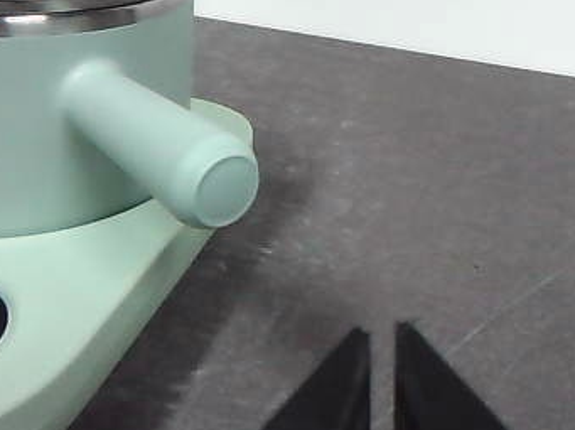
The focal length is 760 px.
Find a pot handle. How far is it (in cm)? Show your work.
Pixel: (159, 147)
Endpoints: (132, 179), (182, 106)
Span in the image = √((182 - 132)² + (179 - 106)²) = 88 px
Real span ≈ 2.9 cm
Depth = focal length × real span / span in the image = 760 × 2.9 / 88 = 25.0 cm
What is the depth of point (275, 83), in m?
0.619
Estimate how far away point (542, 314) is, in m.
0.380
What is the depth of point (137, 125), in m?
0.252
